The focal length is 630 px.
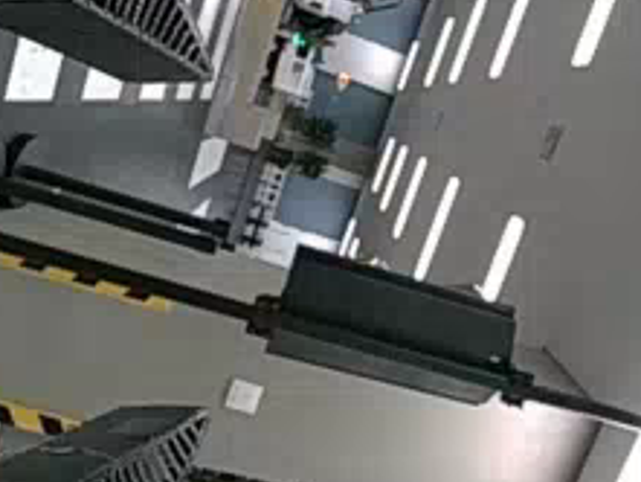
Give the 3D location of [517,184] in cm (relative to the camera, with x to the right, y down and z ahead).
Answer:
(149.3, -43.2, 459.4)

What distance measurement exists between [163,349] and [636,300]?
2012mm

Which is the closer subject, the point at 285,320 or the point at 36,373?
the point at 285,320

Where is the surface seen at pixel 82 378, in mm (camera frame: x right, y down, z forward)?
(-875, 519, 2541)

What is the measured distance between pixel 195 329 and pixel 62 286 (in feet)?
1.591

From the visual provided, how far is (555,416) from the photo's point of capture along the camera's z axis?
101.49 inches

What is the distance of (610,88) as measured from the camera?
3.525m

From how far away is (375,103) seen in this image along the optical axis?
10.923 m

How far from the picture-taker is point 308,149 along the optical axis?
10.973m

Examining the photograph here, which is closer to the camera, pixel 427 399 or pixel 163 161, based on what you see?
pixel 427 399

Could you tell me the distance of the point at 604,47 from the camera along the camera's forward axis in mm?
3787

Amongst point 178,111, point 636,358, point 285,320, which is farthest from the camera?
point 178,111

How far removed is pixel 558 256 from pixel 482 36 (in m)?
4.514

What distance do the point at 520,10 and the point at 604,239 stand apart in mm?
3767

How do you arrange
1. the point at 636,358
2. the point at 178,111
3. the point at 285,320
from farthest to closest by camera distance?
the point at 178,111, the point at 636,358, the point at 285,320

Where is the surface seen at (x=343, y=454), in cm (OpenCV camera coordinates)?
(10.1, 88.1, 260.7)

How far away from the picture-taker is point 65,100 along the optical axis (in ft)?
10.118

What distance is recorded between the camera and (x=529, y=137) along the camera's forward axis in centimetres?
466.1

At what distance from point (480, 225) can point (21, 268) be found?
3.671 metres

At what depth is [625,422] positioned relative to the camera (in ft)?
5.887

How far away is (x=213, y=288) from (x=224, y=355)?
0.262 meters

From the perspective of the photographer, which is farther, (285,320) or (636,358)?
(636,358)

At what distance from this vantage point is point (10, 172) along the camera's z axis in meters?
2.672
